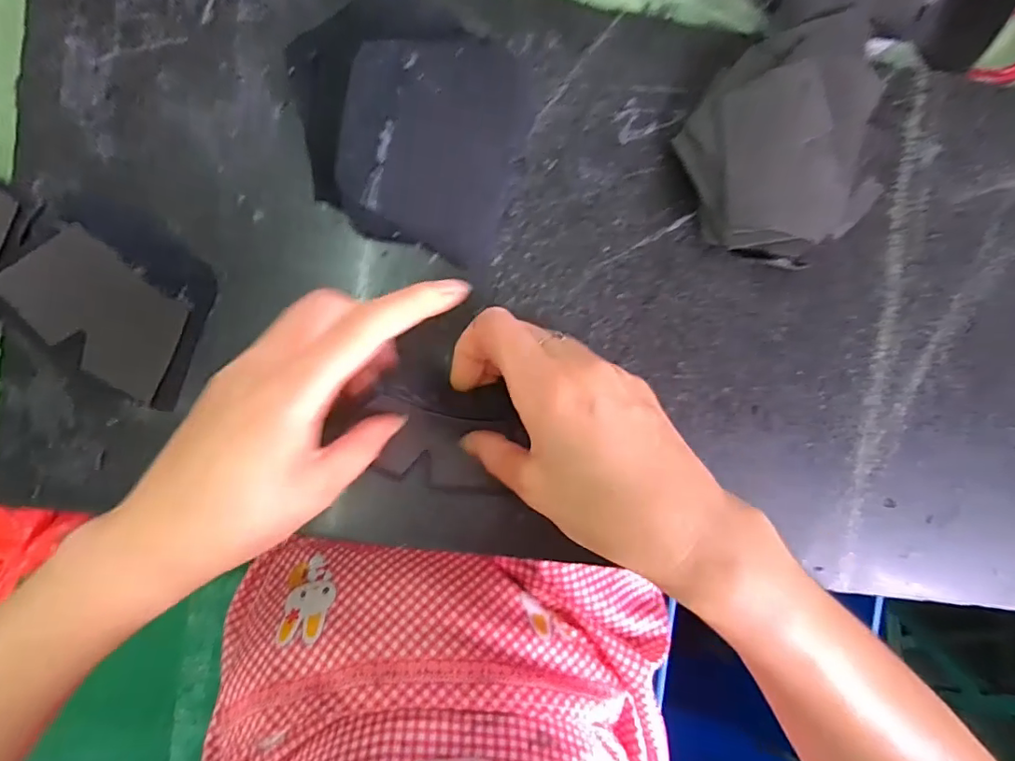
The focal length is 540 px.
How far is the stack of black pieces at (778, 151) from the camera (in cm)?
28.1
